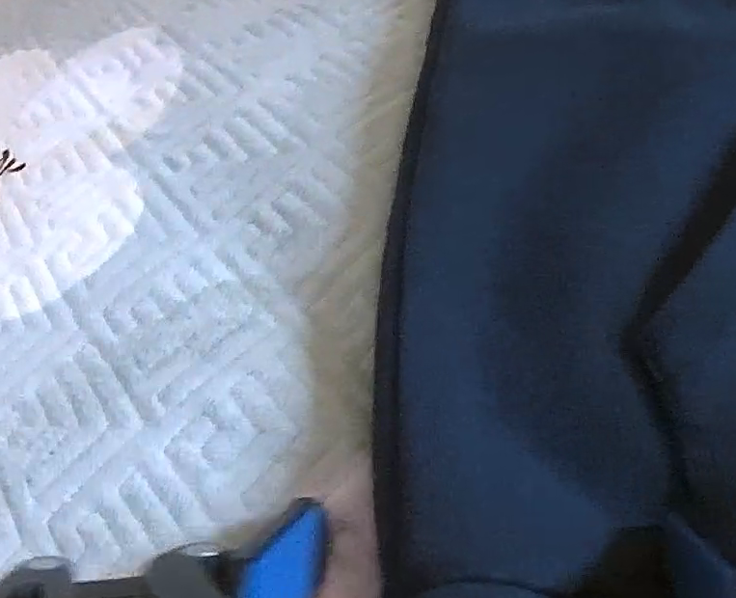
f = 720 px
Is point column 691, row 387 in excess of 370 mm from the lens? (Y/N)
N
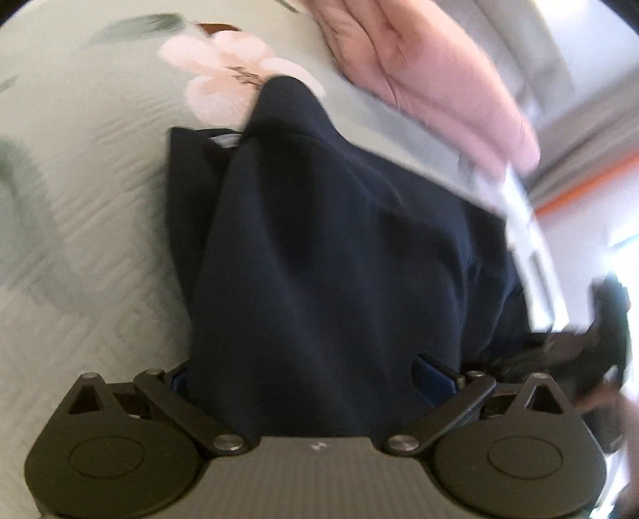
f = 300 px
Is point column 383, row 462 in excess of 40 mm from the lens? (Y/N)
Y
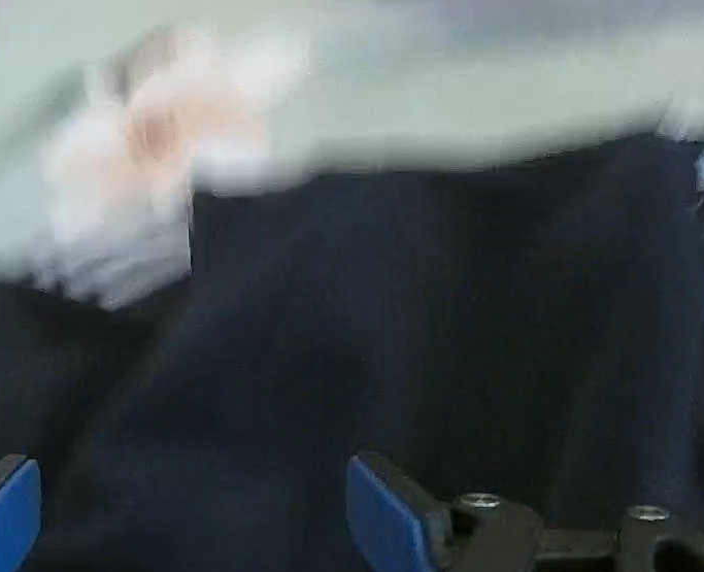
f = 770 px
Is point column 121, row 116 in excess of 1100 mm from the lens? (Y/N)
N
